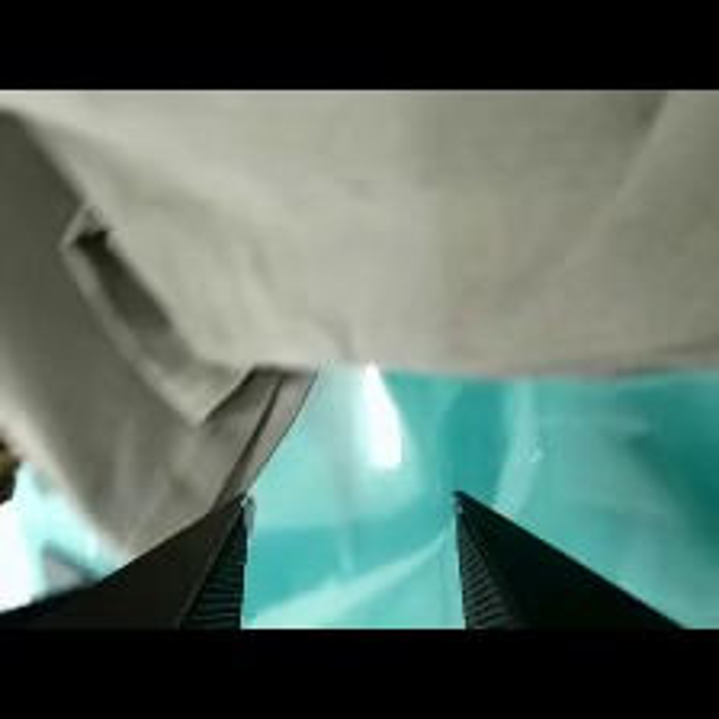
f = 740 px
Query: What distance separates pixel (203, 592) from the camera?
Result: Estimated at 0.129 metres.
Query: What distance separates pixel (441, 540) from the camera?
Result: Estimated at 0.201 metres.
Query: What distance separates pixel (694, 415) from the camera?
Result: Estimated at 0.134 metres.
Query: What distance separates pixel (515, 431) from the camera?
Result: Estimated at 0.171 metres.
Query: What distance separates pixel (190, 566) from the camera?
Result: Estimated at 0.125 metres.
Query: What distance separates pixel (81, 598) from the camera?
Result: Estimated at 0.112 metres.
